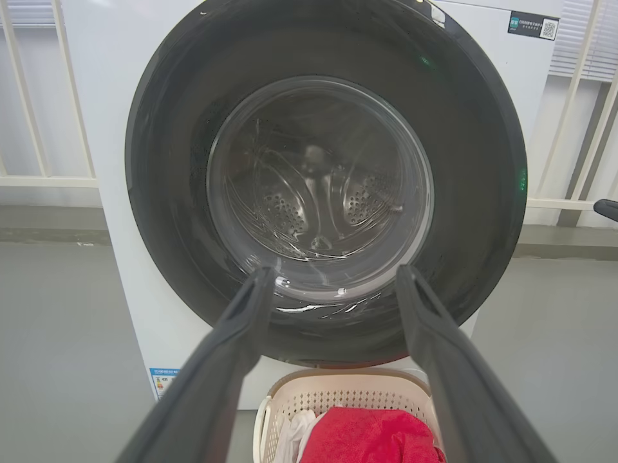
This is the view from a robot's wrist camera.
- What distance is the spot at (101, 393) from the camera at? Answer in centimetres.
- Somewhere near 71 centimetres.
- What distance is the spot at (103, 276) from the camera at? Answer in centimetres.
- Somewhere near 116 centimetres.
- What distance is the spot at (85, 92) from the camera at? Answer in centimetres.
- Somewhere near 42 centimetres.
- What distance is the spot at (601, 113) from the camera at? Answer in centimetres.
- Somewhere near 138 centimetres.
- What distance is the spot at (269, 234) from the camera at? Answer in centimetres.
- Somewhere near 53 centimetres.
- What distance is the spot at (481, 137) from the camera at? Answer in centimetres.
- Somewhere near 36 centimetres.
